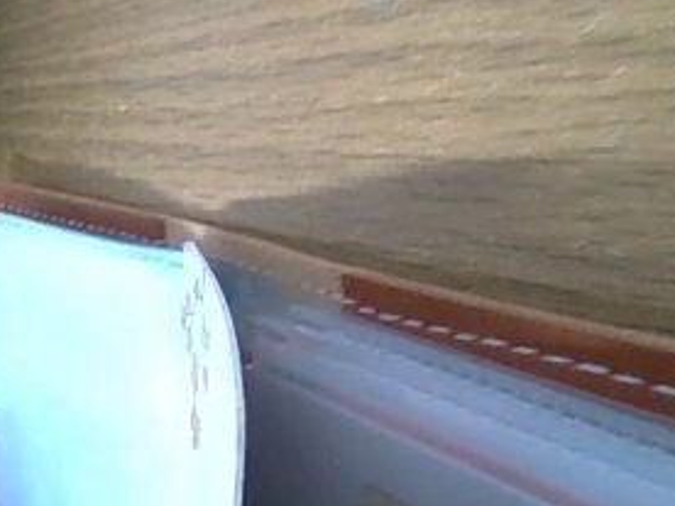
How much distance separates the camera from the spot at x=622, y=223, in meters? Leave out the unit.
0.079
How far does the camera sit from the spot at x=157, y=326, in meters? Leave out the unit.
0.128
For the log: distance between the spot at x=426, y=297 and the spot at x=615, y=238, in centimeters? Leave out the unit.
2.2
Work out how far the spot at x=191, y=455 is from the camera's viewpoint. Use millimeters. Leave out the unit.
118
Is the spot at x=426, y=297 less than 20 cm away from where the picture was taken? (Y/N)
Y
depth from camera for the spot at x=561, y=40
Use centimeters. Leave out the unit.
8.3
